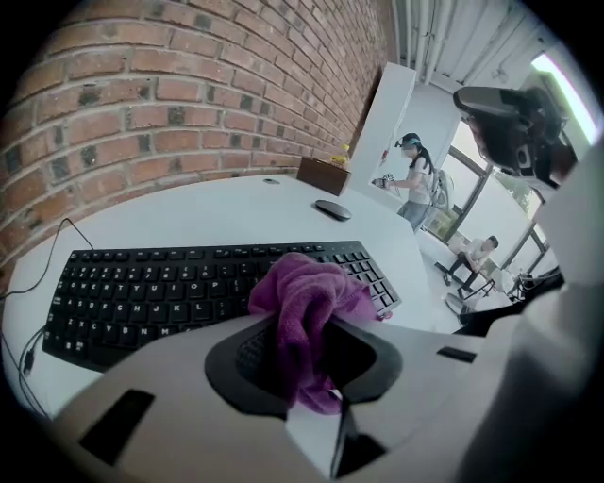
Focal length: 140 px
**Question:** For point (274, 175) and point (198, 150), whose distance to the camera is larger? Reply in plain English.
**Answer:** Point (274, 175) is farther.

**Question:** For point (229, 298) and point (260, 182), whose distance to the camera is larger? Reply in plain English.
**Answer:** Point (260, 182) is farther.

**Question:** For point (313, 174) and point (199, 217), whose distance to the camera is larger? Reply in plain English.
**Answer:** Point (313, 174) is farther.

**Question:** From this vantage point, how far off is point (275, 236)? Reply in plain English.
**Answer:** I'd say 23.5 cm.

